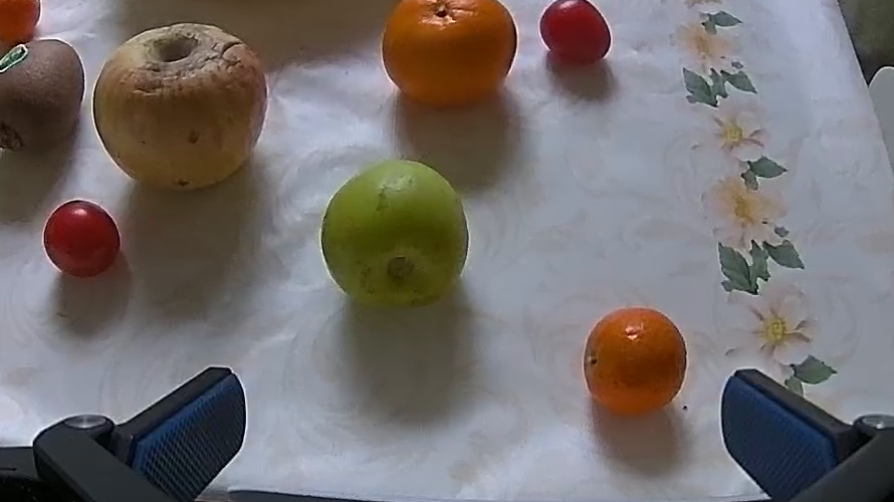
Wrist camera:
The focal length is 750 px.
### To crop this photo so the kiwi located at x=28, y=104 is cut out but the green apple located at x=397, y=222 stays in, which side should be trimmed: right or left?
Left

### Which side should I shove the small orange located at x=631, y=349 from, left or right, so it slides out of the frame across the more distant side edge?
Right

### To help a person at the camera spot the kiwi located at x=28, y=104, should I tell them it's right or left of the green apple located at x=397, y=222?
Left

